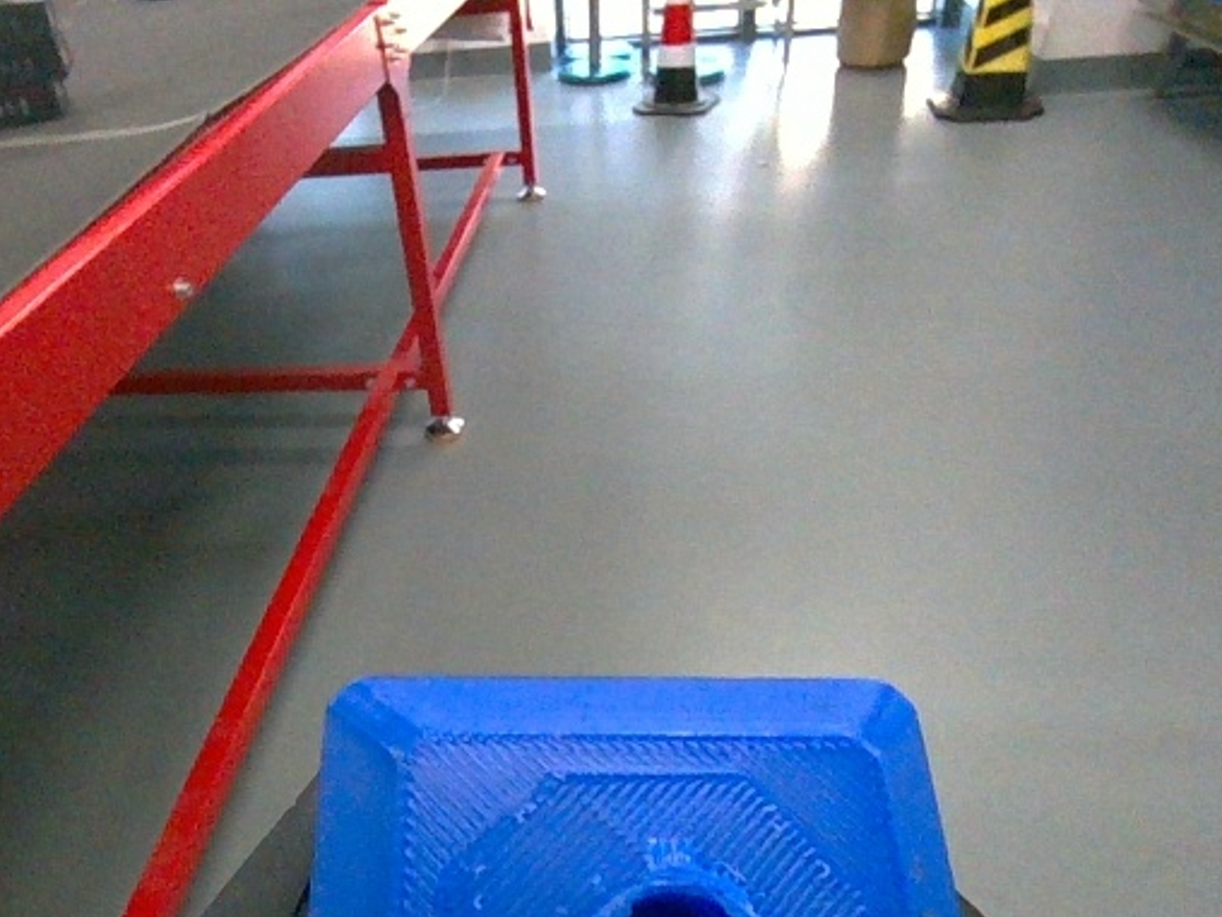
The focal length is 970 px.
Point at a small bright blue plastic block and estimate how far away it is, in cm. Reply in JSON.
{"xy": [641, 898], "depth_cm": 6.5}
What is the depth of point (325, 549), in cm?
156.4
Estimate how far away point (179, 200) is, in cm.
89.0
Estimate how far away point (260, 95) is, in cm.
110.9
